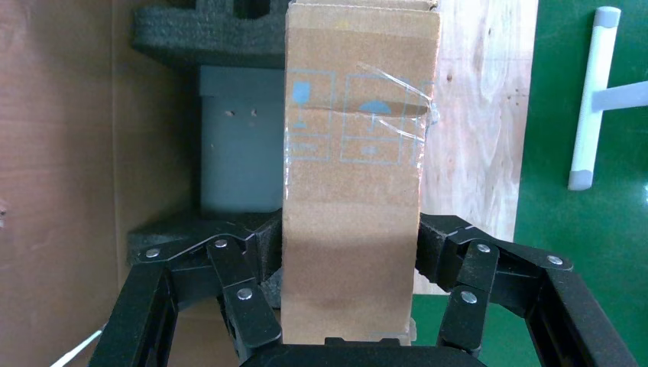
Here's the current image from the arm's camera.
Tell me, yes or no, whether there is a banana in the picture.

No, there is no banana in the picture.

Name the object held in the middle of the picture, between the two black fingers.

It is a brown cardboard box with faint blue printing on it.

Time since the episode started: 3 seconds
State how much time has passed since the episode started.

3 seconds have passed since the episode started.

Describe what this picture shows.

A black gripper holds a brown cardboard box above an open carton with dark foam inside, next to a pale wooden board and a green surface with a white T-shaped object on it.

Which one's nearer, the point at pixel (355, 153) or the surface at (227, 72)?

The point at pixel (355, 153)

